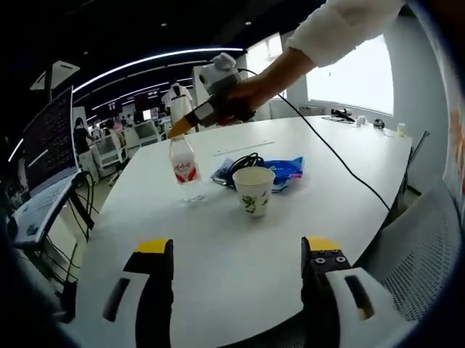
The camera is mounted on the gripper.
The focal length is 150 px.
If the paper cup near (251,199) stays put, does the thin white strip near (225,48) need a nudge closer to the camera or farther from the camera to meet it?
Closer.
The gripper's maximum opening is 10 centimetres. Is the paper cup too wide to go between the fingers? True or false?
False.
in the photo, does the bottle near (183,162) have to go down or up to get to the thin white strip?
Up.
